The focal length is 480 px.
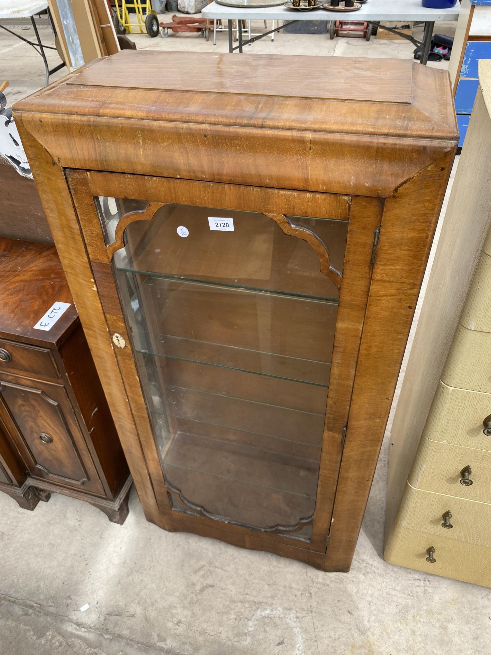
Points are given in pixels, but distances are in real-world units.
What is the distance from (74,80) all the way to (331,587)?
1320 millimetres

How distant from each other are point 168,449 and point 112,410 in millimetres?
215

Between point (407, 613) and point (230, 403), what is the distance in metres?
0.73

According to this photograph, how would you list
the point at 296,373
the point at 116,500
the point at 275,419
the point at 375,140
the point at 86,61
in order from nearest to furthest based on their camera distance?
the point at 375,140 → the point at 296,373 → the point at 275,419 → the point at 116,500 → the point at 86,61

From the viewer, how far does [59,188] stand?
0.74 meters

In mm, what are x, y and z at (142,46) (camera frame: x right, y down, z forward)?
(-1134, -3098, 5301)

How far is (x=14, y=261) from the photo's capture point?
1.23m

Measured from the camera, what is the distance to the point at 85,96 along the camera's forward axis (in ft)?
2.25

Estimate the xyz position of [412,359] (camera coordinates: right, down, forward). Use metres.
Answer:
(0.47, 0.09, 1.36)

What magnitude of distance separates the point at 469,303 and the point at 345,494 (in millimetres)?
522

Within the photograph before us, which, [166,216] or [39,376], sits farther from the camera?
[39,376]

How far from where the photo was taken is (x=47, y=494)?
1511 millimetres

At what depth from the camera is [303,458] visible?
3.76 feet

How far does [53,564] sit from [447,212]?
1406mm

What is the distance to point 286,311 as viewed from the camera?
942 millimetres

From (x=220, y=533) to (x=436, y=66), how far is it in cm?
442

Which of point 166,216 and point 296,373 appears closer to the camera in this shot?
point 166,216

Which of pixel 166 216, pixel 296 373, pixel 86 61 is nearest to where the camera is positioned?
pixel 166 216

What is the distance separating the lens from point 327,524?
3.78 ft

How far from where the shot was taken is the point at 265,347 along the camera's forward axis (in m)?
1.00

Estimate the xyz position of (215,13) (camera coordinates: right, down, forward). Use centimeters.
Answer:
(-19, -197, 302)

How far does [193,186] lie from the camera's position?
0.67 meters

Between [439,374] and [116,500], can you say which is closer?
[439,374]
